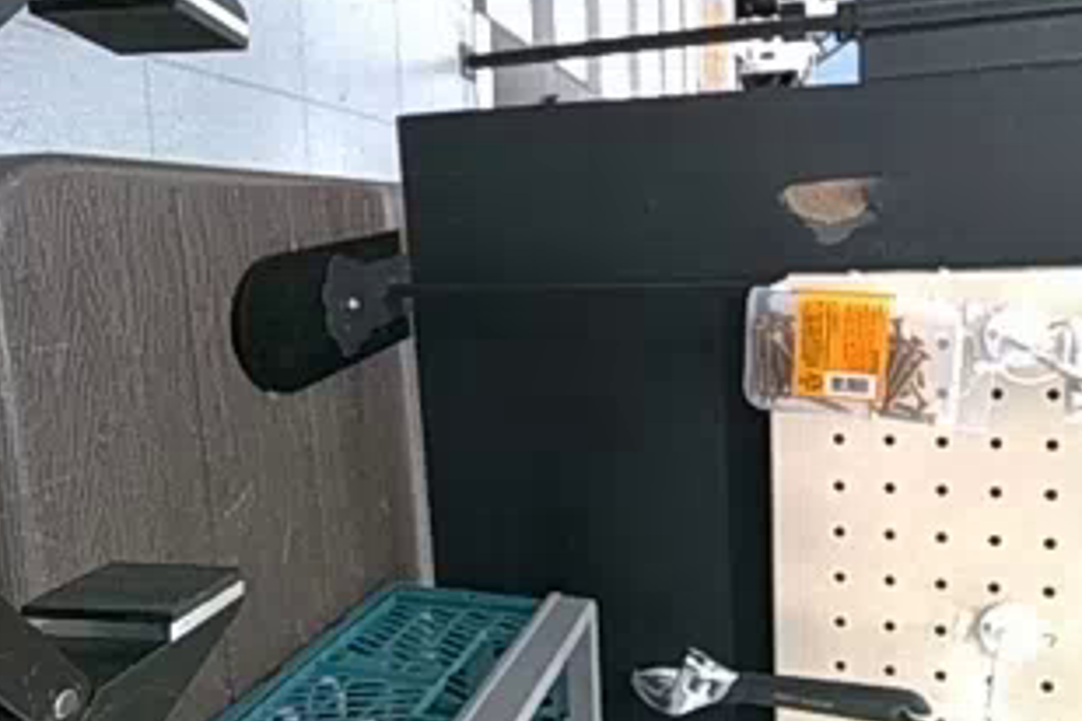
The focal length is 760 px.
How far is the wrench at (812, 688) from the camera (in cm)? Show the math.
Real size ≈ 14.7 cm
Edge pixels: (631, 680), (918, 693)
Size in pixels = √((918 − 631)² + (693 − 680)²) = 287 px
Depth = focal length × real size ÷ size in pixels = 760 × 14.7 ÷ 287 = 38.9 cm
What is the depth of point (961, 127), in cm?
46.4
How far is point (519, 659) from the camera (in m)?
0.42
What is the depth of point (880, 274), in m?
0.45
